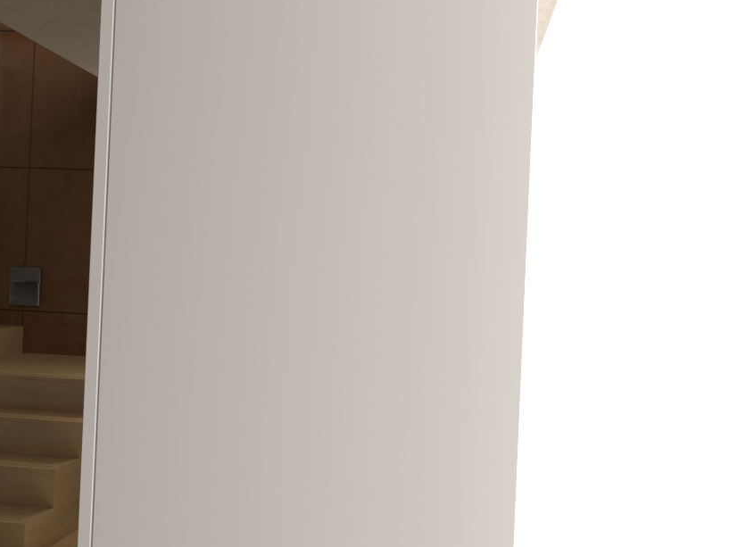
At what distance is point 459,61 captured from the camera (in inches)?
41.3

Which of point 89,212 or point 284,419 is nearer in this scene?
point 284,419

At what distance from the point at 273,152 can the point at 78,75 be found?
4.76m

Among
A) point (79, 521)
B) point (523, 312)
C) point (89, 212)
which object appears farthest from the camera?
point (89, 212)

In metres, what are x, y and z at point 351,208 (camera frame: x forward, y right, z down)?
(1.06, -0.02, -0.09)

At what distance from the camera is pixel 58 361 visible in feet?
16.2

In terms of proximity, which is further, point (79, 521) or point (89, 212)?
point (89, 212)

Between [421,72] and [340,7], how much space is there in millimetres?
143

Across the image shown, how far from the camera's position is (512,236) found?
1.04 m

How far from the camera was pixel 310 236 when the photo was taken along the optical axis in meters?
1.07

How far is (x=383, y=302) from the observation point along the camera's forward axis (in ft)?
3.47

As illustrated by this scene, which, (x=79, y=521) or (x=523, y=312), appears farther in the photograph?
(x=79, y=521)

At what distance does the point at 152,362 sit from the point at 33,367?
12.9ft

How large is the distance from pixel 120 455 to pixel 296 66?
0.59 m

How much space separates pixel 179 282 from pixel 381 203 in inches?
11.8

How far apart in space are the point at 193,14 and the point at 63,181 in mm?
4604

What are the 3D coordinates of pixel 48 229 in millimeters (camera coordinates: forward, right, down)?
(5333, -2141, -296)

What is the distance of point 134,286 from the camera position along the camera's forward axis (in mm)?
1097

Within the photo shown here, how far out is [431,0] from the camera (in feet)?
3.45

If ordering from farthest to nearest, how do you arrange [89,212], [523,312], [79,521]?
[89,212]
[79,521]
[523,312]

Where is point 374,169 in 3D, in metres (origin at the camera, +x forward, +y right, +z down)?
(1.06, 0.01, -0.14)

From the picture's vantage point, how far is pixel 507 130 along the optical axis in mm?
1040

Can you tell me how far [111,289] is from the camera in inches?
43.3
